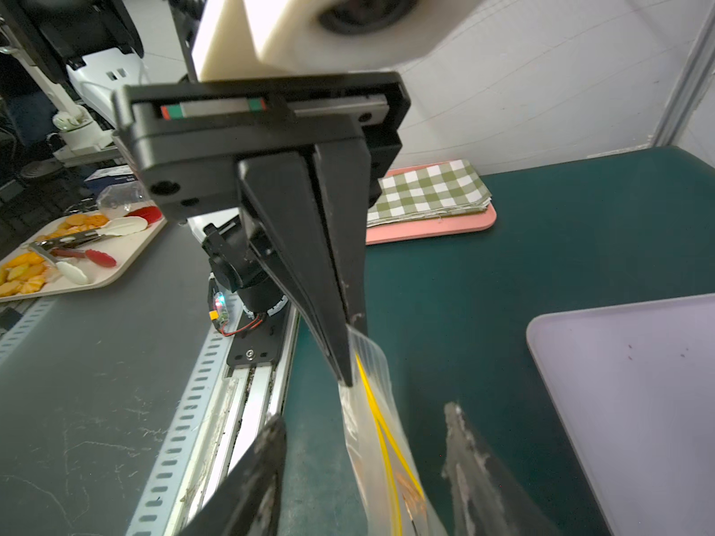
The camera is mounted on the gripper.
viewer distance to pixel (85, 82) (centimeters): 29.3
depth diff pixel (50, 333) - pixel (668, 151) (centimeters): -7.8
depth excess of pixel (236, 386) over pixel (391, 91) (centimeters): 26.0
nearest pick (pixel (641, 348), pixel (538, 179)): pixel (641, 348)
